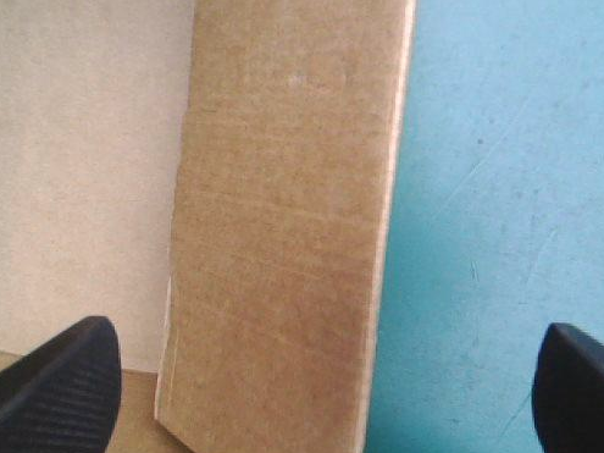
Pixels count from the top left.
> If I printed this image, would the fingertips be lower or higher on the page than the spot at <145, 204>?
Lower.
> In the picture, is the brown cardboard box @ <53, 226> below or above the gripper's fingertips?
Above.
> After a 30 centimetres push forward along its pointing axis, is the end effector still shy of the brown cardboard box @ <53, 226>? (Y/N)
N.
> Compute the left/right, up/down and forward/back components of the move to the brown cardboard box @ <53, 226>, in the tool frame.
12.3 centimetres left, then 3.3 centimetres down, then 14.9 centimetres forward.
